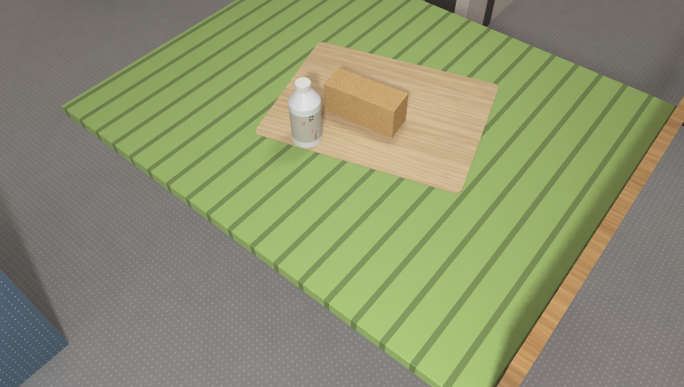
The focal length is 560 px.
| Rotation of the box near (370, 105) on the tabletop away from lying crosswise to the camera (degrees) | 31 |
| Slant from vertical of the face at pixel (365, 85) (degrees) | 90 |
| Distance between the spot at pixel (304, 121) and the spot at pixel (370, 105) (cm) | 13.9 |
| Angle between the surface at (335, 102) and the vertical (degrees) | 0 |
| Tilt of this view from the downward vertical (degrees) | 39 |
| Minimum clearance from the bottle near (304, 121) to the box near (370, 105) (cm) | 5.3 |
